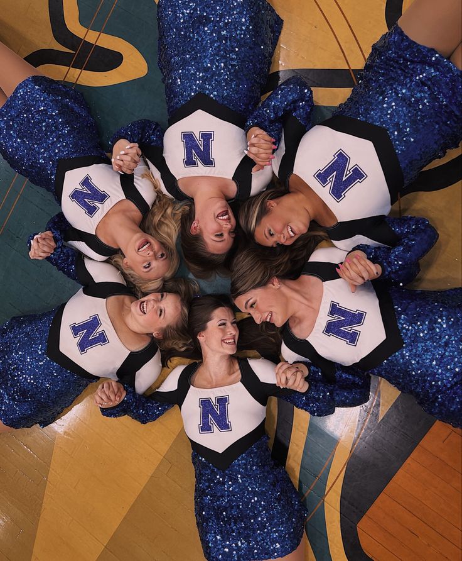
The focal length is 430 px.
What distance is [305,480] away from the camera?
224 cm

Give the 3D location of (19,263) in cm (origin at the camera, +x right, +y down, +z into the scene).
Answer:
(-126, -10, 255)

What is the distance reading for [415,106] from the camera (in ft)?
5.61

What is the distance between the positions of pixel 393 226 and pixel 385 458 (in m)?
1.16

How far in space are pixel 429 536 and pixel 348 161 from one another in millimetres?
1820

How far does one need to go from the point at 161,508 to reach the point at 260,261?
147 cm

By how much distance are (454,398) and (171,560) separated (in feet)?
5.50

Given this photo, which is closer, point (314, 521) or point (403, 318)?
point (403, 318)

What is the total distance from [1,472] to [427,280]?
263 centimetres

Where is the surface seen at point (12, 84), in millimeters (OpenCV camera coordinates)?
(-1142, -1023, 2252)

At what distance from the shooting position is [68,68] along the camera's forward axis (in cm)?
253

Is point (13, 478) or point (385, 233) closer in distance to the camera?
point (385, 233)

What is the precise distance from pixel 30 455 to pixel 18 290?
964mm

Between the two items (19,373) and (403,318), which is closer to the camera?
(403,318)

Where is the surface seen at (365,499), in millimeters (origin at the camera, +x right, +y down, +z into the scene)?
(677, 1096, 2162)

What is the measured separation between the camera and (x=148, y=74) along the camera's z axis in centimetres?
243

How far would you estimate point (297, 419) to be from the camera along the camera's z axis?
2270mm

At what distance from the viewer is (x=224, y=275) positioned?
2.26 meters

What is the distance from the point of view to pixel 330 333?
1.92 meters

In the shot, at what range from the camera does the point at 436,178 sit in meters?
2.12

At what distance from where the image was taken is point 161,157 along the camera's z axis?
2.12 m
